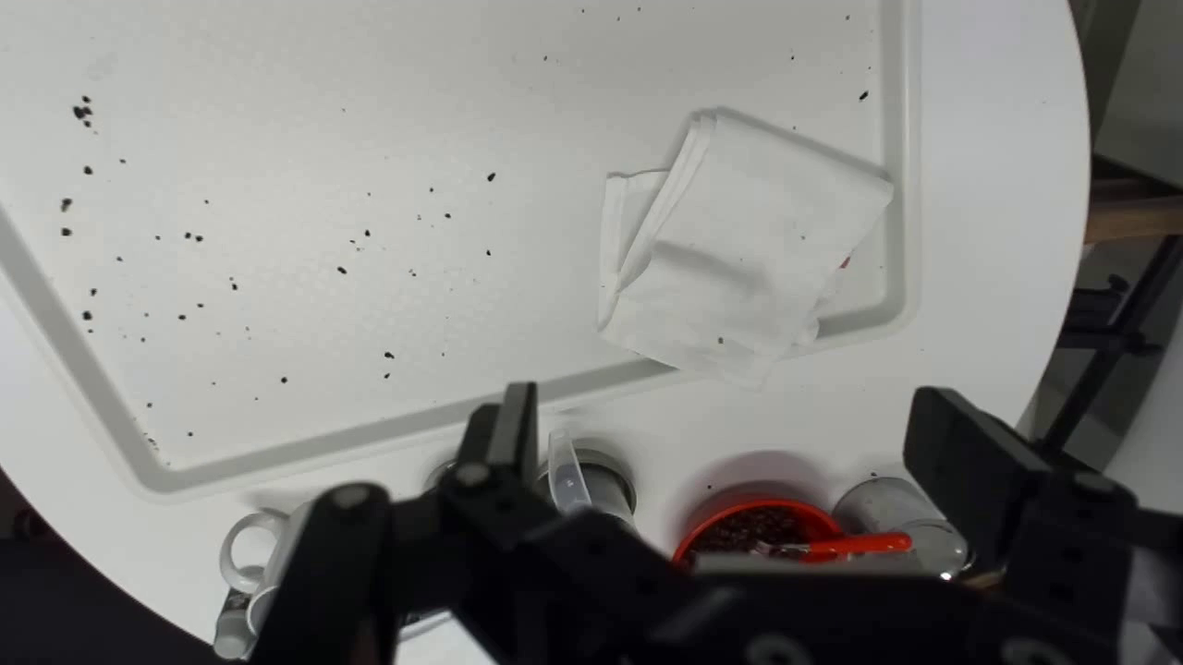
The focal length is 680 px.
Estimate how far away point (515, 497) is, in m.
0.109
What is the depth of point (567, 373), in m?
0.561
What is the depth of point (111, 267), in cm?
48.1
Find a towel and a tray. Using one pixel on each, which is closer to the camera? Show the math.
Towel: at (754, 236), depth ≈ 50.2 cm
Tray: at (417, 429), depth ≈ 55.8 cm
Compare the depths: 50.2 < 55.8
Answer: towel
